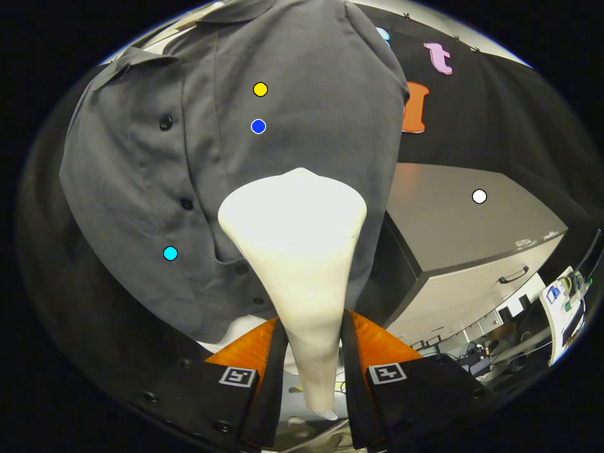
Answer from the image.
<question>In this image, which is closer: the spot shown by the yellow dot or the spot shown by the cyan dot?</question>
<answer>the spot shown by the yellow dot</answer>
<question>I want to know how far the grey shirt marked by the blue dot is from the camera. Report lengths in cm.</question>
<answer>approximately 15.9 cm</answer>
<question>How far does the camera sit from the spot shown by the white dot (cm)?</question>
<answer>approximately 30.0 cm</answer>
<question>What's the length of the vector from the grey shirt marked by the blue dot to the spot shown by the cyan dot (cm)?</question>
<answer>approximately 19.1 cm</answer>
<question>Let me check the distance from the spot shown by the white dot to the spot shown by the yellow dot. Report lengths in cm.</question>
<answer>approximately 43.2 cm</answer>
